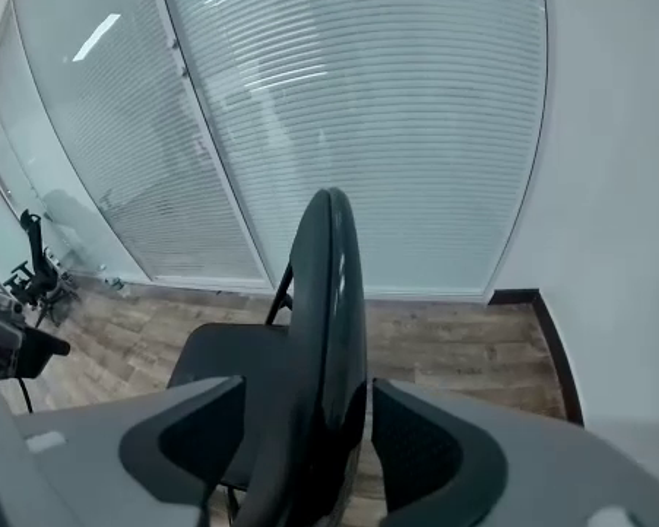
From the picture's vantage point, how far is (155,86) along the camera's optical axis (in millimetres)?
543

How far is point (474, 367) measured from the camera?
2.686 feet

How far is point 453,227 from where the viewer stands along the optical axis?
2.701 feet

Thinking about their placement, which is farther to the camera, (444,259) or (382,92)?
(444,259)

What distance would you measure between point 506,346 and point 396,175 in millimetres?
905

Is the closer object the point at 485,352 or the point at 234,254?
the point at 485,352

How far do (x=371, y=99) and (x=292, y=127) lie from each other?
0.262 meters

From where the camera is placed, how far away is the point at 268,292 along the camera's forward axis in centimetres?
122.9

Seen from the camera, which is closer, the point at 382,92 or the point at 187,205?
the point at 382,92

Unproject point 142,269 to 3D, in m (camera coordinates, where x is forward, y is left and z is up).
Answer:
(1.321, 1.389, -0.036)

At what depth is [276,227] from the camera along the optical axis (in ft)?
3.097

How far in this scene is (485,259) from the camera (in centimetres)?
90.0

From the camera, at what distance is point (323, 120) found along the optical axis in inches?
24.86

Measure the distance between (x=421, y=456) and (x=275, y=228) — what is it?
3.140 ft

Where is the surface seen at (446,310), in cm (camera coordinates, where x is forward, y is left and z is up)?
(104.0, -58.9, -23.0)

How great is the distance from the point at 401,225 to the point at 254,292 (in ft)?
2.900

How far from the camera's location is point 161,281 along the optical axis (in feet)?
4.510

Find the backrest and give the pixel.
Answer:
[317, 339]
